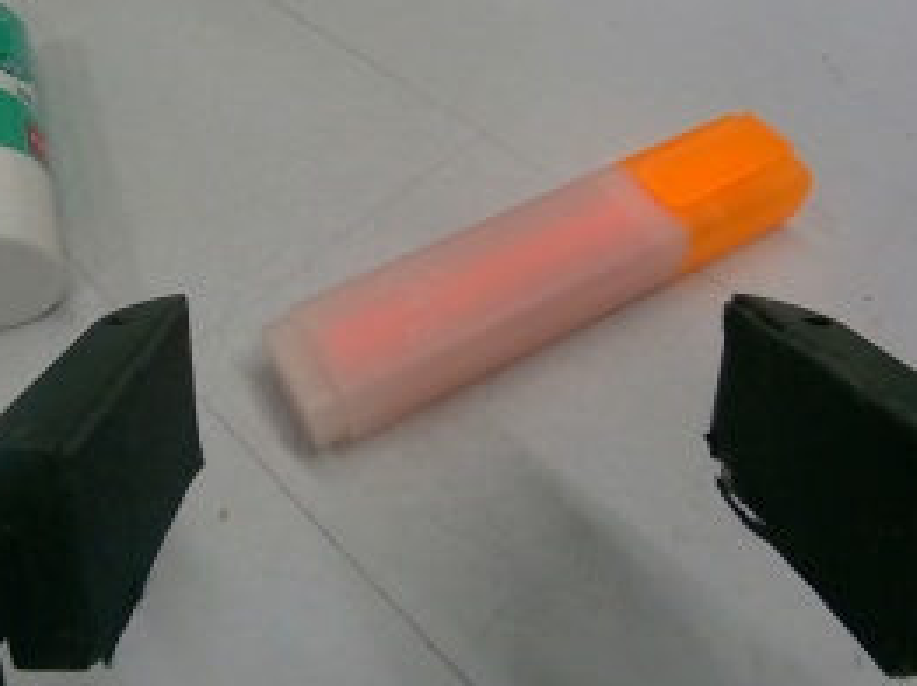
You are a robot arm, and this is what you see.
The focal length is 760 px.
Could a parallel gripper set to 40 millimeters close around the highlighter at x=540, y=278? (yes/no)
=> yes
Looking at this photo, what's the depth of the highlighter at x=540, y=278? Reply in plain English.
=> The highlighter at x=540, y=278 has a depth from the camera of 0.14 meters.
